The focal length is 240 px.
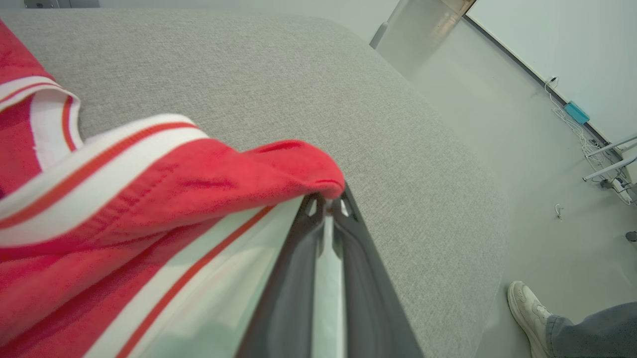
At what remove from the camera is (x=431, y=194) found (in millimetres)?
270

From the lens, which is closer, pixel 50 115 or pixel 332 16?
pixel 50 115

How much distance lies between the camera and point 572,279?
38.43 inches

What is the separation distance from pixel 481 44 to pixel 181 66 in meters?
3.533

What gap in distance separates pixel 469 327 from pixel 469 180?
0.622 ft

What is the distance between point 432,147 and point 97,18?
0.394m

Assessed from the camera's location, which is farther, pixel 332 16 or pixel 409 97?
pixel 332 16

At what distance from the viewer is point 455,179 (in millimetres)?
314

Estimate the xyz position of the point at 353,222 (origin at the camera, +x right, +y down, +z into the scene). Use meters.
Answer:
(0.012, 0.017, 0.081)

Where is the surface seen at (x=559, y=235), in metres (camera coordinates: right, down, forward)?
(1.174, 0.316, 1.131)

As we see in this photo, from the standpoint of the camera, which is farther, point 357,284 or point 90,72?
point 90,72

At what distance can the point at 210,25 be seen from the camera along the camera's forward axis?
272mm

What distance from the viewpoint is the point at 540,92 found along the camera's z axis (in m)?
2.615

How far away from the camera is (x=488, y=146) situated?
135.4cm

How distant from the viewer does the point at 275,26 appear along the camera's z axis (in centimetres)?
33.7

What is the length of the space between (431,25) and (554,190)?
1824mm

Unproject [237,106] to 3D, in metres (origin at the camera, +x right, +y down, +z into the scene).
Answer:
(-0.071, -0.056, 0.209)

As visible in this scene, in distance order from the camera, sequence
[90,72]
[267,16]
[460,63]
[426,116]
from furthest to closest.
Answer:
[460,63], [426,116], [267,16], [90,72]

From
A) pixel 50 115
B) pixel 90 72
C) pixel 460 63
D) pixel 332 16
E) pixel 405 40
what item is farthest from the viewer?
pixel 460 63

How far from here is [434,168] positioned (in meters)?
0.303

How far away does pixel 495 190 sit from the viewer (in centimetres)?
36.2

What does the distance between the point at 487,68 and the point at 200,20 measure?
108.28 inches

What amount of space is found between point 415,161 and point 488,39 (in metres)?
3.734
